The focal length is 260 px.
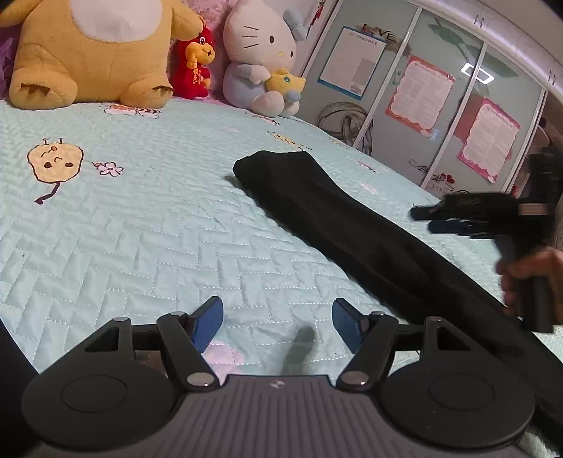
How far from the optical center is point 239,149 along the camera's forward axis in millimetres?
463

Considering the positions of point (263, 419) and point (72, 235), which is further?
point (72, 235)

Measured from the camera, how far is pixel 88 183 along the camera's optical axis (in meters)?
0.205

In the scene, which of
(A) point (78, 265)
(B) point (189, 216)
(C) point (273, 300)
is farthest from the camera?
(B) point (189, 216)

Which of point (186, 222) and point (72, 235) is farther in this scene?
point (186, 222)

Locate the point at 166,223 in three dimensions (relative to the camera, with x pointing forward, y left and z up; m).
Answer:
(0.208, 0.094, 0.012)

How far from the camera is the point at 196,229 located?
218mm

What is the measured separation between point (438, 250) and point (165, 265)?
1.606 ft

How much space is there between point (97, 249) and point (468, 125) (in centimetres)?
253.1

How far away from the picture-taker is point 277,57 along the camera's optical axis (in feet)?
3.261

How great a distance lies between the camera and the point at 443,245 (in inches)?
19.85

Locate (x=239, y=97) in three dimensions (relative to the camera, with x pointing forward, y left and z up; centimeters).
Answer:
(104.8, 16.9, 63.0)

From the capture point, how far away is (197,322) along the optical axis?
0.105 m

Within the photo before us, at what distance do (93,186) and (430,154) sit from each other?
2395mm

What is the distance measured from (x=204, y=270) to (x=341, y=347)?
11.2 centimetres

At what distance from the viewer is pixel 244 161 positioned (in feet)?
1.109

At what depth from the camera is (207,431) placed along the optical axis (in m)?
0.048

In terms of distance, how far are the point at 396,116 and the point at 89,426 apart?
2.472 metres

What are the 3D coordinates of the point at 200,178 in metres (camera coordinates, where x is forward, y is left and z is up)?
(0.302, 0.093, 0.073)

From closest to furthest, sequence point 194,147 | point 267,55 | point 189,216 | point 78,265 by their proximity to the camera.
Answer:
1. point 78,265
2. point 189,216
3. point 194,147
4. point 267,55

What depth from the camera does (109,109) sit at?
1.343ft

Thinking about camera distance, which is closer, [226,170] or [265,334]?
[265,334]

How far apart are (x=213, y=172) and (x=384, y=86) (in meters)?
2.253
